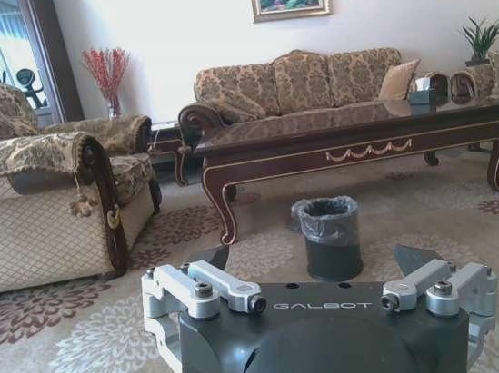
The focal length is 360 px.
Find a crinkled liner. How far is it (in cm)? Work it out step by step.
Pixel: (328, 220)
Opposite edges: (300, 222), (356, 220)
Span in pixels = √((356 − 300)² + (222 − 220)²) = 56 px
Physical span ≈ 21.1 cm
Distance from the camera = focal length × physical span / span in pixels = 360 × 21.1 / 56 = 135.6 cm
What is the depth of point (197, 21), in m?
3.489
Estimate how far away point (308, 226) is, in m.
1.347
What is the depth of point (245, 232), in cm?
192.9
